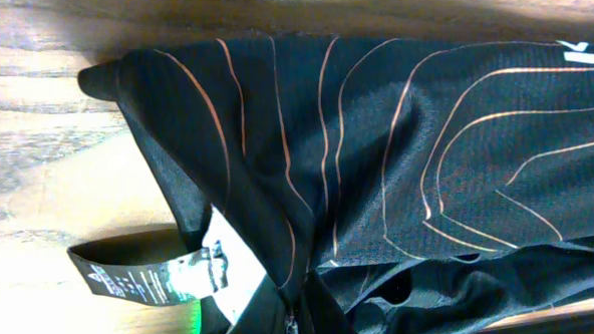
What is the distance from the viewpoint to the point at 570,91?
0.357 ft

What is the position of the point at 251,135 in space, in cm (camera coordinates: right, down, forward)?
(-1.3, -0.9, 9.5)

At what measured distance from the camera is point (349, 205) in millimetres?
112

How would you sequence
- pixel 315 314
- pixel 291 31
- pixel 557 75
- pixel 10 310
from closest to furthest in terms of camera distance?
pixel 315 314 < pixel 291 31 < pixel 557 75 < pixel 10 310

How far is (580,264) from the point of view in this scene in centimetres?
17.4

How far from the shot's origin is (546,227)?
0.134m

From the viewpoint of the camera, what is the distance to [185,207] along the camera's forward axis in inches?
4.28

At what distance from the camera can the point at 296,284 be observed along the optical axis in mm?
82

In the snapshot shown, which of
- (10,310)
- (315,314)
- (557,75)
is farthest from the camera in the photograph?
(10,310)

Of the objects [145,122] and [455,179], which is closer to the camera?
[145,122]

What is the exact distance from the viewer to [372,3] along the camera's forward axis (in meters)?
0.084

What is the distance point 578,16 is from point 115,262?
0.179 metres

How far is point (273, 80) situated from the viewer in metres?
0.089

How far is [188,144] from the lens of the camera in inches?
3.49

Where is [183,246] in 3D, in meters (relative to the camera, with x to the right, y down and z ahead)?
(-0.045, 0.031, 0.128)

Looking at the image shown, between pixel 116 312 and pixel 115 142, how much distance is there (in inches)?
3.87

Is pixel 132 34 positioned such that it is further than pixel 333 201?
No

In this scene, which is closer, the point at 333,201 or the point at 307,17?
the point at 307,17

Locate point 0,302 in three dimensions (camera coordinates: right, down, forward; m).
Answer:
(-0.121, 0.055, 0.130)

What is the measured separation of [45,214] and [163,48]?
0.073 metres

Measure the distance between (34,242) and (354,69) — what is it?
0.406ft
